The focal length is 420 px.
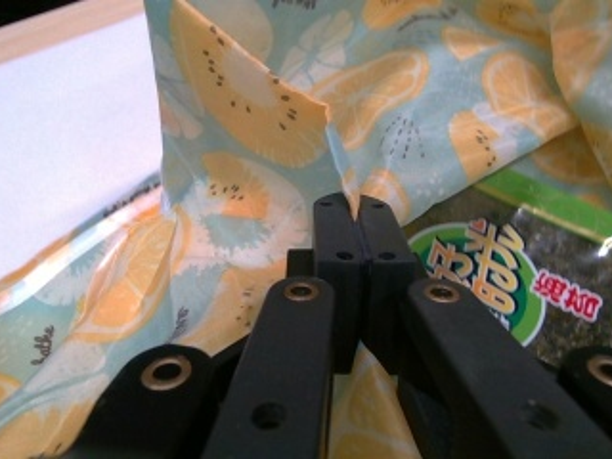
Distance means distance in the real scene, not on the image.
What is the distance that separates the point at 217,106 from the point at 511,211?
11.2 cm

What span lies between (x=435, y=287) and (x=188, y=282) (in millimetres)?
94

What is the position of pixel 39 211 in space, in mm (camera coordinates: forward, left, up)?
(194, 122, 8)

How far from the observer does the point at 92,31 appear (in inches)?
11.30

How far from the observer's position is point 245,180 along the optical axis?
15.3 centimetres

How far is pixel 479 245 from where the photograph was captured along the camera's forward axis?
14.6cm

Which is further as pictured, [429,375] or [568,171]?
[568,171]

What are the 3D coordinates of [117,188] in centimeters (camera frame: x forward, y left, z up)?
(19.7, 8.8, 1.9)

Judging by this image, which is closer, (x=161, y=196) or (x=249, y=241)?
(x=249, y=241)

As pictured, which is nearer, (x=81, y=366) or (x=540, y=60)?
(x=81, y=366)

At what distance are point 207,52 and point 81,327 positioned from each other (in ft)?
0.321

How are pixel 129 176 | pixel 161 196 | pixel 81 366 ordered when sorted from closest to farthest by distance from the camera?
pixel 81 366, pixel 161 196, pixel 129 176

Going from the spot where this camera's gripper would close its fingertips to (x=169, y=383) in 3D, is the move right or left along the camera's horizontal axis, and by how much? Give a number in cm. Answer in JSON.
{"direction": "left", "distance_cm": 3.3}

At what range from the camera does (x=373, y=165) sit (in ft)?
0.465

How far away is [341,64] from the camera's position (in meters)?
0.174

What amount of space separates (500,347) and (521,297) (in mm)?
86

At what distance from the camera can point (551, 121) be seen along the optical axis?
6.00 inches

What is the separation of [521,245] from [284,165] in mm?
88

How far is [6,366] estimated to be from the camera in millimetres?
138

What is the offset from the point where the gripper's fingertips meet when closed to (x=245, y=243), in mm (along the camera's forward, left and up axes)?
(34, 35, 3)

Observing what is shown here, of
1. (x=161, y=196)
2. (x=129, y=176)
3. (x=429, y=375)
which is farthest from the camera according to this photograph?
(x=129, y=176)

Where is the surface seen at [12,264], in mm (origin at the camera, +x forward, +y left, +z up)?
(179, 124, -15)

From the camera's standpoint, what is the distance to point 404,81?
0.532ft

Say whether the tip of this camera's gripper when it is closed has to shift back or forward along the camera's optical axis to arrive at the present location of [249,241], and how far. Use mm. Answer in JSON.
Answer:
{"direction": "forward", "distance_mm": 34}

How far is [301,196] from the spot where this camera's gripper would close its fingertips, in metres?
0.036

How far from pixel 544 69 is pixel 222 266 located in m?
0.148

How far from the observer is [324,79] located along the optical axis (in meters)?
0.173
